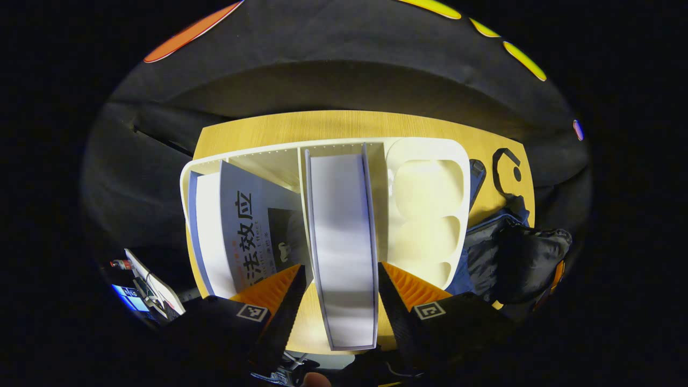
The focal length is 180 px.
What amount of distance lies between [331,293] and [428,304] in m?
0.07

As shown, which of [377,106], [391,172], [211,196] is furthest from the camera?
[377,106]

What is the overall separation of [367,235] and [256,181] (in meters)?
0.11

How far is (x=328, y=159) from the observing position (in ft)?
0.40

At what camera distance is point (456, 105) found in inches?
10.77

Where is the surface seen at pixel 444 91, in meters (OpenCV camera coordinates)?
(0.204, -0.238, 0.233)

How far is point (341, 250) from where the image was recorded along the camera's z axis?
0.368 feet

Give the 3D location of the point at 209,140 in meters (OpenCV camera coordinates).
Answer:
(-0.340, -0.159, 0.313)

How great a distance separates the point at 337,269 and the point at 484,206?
1.390 feet

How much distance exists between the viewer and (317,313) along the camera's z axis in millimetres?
281

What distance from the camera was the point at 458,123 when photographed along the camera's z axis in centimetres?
35.1

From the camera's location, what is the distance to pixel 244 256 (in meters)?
0.11

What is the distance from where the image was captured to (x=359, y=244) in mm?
113

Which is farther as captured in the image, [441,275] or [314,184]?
[441,275]

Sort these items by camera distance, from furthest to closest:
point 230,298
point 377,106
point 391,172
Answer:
1. point 377,106
2. point 391,172
3. point 230,298

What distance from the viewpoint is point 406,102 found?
297 millimetres

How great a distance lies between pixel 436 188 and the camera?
169mm

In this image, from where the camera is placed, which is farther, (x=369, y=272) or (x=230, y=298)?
(x=369, y=272)

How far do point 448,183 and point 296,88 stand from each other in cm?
31.3

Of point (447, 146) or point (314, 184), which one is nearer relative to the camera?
point (314, 184)

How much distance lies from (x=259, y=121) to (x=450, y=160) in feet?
1.25

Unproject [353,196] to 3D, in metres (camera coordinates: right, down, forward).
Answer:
(0.007, 0.001, 0.117)

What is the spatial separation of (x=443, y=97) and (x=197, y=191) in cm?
43.1
